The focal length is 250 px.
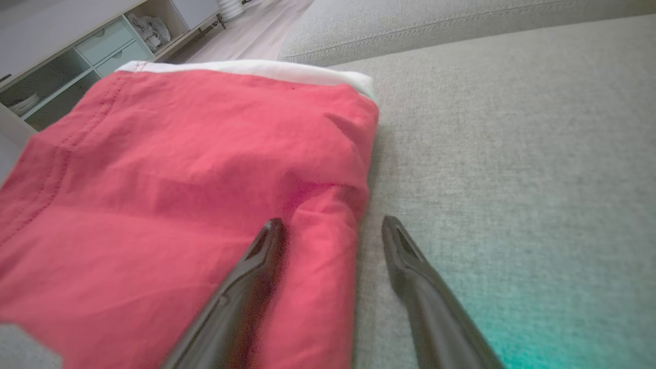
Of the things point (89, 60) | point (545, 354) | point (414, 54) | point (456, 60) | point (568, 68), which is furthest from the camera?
point (89, 60)

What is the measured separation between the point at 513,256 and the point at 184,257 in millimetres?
111

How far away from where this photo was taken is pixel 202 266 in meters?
0.087

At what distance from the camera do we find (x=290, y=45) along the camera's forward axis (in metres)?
0.435

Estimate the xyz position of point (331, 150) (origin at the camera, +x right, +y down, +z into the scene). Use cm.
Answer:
(0.1, -2.0, 9.4)

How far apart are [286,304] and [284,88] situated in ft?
0.315

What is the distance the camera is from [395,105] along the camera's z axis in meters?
0.155

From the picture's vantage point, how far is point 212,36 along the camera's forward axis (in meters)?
2.528

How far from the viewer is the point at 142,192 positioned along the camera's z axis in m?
0.104

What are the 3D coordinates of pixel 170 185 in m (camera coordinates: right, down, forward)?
(-0.064, -0.008, 0.102)

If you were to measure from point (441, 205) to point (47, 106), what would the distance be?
2.335 meters

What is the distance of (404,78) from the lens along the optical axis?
0.179m

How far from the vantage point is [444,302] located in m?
0.067

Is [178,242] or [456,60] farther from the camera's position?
[456,60]

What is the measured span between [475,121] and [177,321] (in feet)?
0.492

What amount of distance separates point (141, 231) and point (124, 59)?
240.1cm

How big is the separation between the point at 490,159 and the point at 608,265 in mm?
54

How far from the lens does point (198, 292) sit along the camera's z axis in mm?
81

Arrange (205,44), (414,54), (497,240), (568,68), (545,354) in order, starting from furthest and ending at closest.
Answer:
(205,44) → (414,54) → (568,68) → (497,240) → (545,354)

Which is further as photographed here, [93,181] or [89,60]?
[89,60]

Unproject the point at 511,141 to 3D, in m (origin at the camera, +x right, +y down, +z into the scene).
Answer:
(0.080, -0.028, 0.108)

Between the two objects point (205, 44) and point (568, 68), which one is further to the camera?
point (205, 44)

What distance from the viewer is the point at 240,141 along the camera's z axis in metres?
0.101
